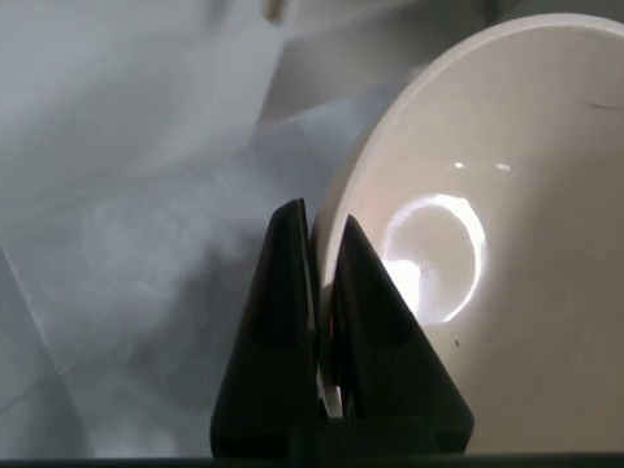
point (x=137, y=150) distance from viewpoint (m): 0.398
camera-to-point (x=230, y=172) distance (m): 0.772
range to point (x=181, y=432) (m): 0.741
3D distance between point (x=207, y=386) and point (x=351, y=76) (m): 0.597
